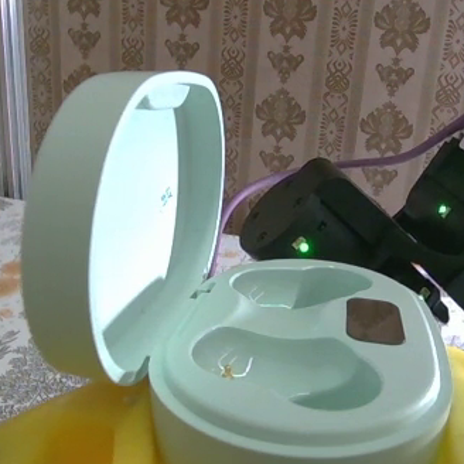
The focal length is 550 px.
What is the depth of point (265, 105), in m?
0.74
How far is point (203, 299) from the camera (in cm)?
8.6
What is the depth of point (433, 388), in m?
0.07
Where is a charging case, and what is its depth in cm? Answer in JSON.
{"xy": [297, 374], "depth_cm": 7.0}
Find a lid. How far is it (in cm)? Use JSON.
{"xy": [128, 174], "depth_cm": 7.6}
